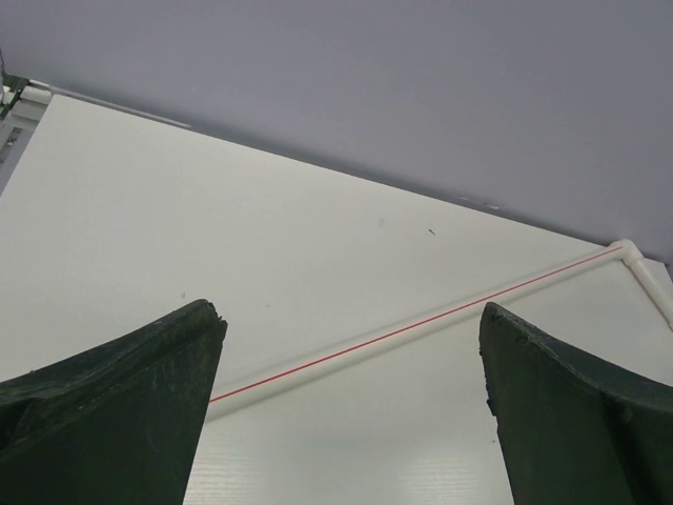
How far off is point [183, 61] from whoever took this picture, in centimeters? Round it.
It's about 56 cm away.
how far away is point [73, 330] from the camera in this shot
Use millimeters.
It's roughly 446 mm from the lens.
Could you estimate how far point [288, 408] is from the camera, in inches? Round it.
That's 19 in.
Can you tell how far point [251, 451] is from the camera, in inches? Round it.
It's 17 in away.
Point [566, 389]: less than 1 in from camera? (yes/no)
no
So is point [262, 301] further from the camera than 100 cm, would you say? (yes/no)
no
